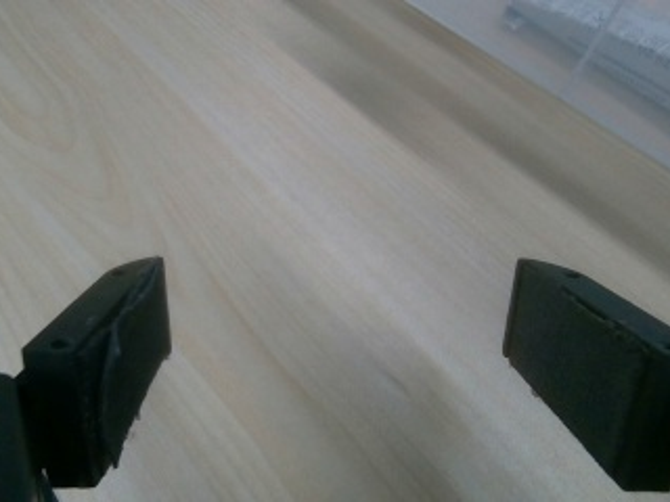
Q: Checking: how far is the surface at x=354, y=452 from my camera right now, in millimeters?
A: 126
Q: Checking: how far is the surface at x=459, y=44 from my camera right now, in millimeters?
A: 192
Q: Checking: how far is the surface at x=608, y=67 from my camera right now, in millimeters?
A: 177
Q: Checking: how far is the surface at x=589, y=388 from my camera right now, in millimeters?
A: 78
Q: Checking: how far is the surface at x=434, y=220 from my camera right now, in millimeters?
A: 157
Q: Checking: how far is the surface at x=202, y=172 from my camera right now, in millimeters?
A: 166
